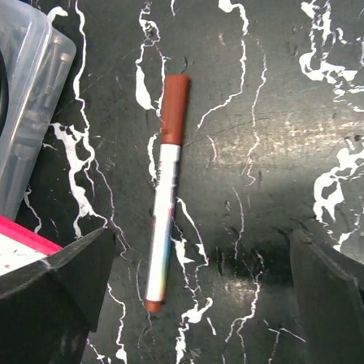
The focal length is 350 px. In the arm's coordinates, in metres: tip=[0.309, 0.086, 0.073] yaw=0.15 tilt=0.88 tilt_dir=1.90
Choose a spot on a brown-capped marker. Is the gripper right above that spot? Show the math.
Brown-capped marker: pixel (165, 196)
Where the gripper would land: (226, 224)
Error right in the image ~ -0.037 m
Error up in the image ~ 0.017 m
Image right, in the arm's axes = (cos(yaw), sin(yaw)) = (cos(0.15), sin(0.15)) = (0.989, 0.149)
Image up, in the arm's axes = (-sin(yaw), cos(yaw)) = (-0.149, 0.989)
Move = error right * image right + error up * image up = -0.037 * (0.989, 0.149) + 0.017 * (-0.149, 0.989) = (-0.039, 0.011) m
Goal = tip + move = (0.309, 0.086) + (-0.039, 0.011) = (0.270, 0.097) m
Distance to move = sqrt((-0.039)**2 + 0.011**2) = 0.041 m
Lined up (within 0.02 m)? 0.041 >= 0.02, so no
